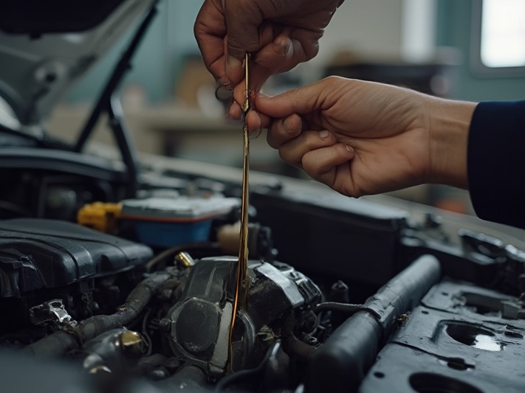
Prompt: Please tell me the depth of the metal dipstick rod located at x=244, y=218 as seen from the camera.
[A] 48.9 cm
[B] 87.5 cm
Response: B

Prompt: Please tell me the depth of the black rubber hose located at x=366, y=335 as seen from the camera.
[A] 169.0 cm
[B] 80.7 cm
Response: B

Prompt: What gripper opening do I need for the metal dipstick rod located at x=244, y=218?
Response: 0.6 cm

